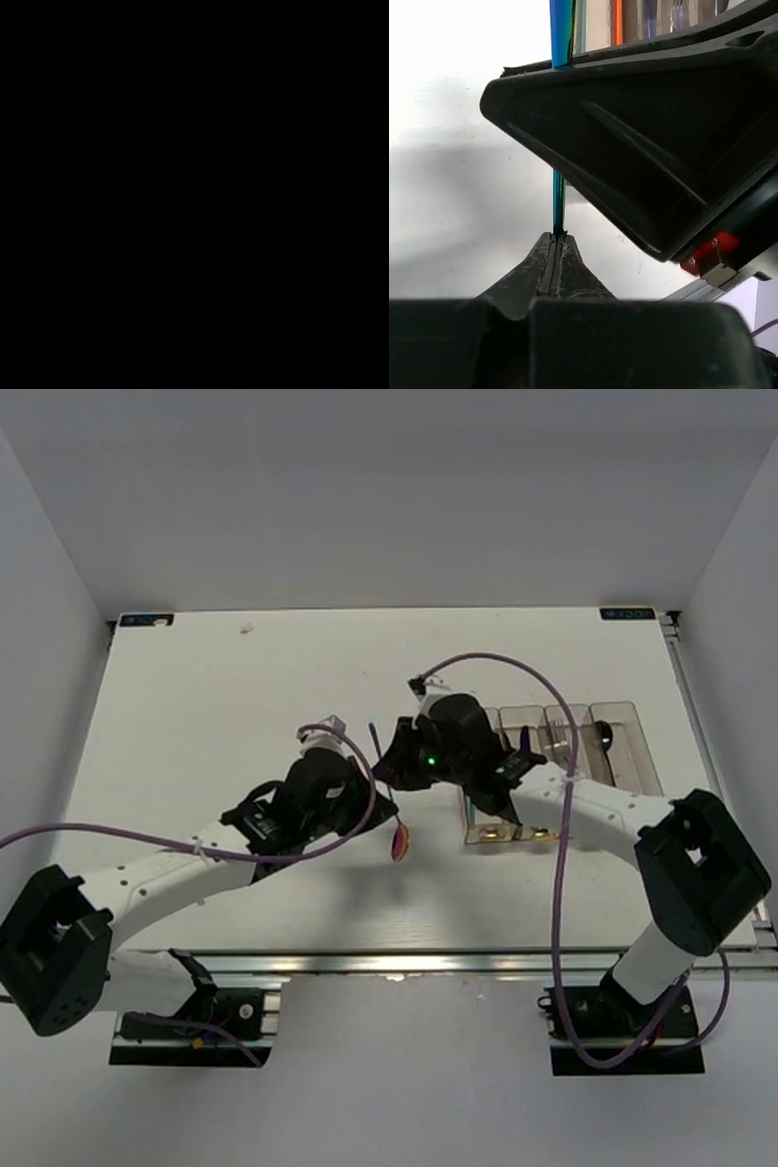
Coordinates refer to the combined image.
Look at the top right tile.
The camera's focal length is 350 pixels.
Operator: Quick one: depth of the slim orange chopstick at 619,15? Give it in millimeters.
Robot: 332 mm.
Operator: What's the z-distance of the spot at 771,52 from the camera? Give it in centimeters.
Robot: 8.2 cm.
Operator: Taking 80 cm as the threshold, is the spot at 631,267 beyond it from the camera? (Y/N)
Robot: N.
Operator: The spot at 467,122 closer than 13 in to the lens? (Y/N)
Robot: Y.
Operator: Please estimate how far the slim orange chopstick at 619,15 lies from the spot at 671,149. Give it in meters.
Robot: 0.273 m.
